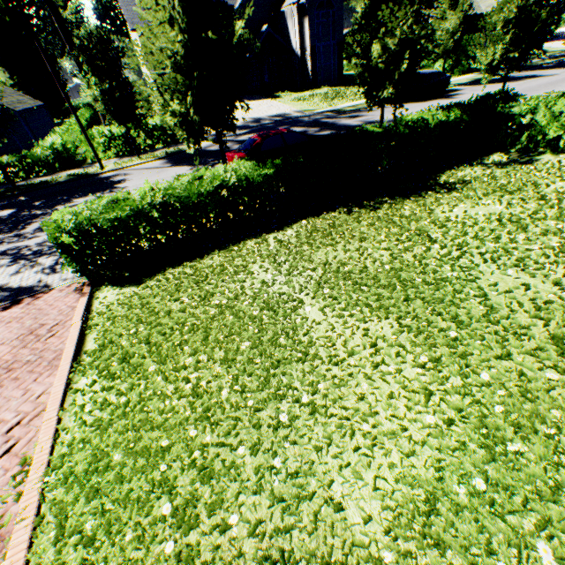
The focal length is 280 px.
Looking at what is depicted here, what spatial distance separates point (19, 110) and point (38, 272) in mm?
25434

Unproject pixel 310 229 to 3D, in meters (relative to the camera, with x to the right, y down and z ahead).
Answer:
(0.75, -1.42, 7.64)

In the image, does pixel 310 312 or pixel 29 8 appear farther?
pixel 29 8

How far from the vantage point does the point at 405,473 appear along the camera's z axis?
7.95ft

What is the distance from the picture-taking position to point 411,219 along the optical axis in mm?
6770

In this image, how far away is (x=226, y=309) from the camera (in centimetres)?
516

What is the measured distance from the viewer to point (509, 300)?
4.00 meters

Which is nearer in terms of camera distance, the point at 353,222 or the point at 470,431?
the point at 470,431

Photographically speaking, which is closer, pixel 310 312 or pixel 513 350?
pixel 513 350

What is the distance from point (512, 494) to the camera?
211cm

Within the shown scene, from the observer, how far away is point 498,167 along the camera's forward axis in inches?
349

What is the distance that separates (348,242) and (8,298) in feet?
29.5

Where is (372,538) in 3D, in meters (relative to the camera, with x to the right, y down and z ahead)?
(0.68, 1.95, 2.15)

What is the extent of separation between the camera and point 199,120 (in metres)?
8.46

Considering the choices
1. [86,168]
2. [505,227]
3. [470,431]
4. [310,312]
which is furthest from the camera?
[86,168]

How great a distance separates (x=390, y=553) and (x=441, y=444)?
3.31 ft

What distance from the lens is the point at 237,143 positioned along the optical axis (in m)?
18.5

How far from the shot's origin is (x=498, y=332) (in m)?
3.51

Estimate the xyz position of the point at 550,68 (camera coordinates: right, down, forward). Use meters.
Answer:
(24.10, -19.25, 25.41)

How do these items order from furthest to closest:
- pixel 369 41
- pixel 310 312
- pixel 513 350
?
pixel 369 41, pixel 310 312, pixel 513 350

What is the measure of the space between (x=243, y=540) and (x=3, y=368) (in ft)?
17.9

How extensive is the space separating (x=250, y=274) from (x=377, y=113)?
776 inches

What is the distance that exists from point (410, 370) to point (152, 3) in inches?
359
